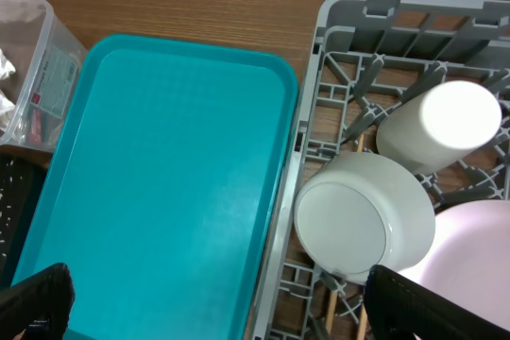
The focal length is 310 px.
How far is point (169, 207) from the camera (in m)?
0.388
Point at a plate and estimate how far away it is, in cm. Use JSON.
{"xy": [484, 274], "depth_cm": 26.1}
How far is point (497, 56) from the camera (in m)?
0.312
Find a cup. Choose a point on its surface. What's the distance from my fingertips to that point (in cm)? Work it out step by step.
Where the fingertips would meet: pixel (216, 281), depth ~ 9.5 cm
Cup: pixel (437, 123), depth ~ 24.0 cm
Forward = object depth - fingertip depth = 24.0 - 9.5 = 14.5 cm
Right of the fingertips ~ 17.4 cm
Down from the fingertips ~ -7.1 cm
Distance = sqrt(forward**2 + right**2 + down**2) = sqrt(14.5**2 + 17.4**2 + (-7.1)**2) = 23.7 cm
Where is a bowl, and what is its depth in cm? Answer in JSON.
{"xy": [366, 217], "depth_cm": 23.9}
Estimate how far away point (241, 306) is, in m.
0.344
